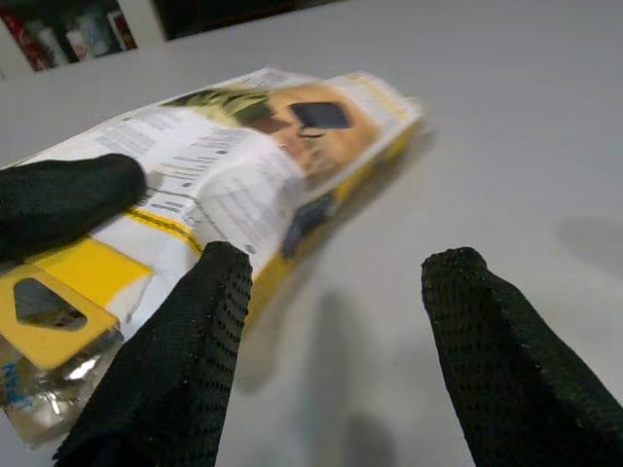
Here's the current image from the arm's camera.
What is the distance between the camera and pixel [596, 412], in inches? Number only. 2.2
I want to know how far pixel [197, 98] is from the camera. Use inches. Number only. 7.8
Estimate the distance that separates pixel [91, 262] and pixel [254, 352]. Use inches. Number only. 2.6
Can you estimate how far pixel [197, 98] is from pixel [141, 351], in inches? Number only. 6.4
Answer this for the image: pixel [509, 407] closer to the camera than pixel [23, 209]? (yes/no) yes
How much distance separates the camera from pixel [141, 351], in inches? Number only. 2.5
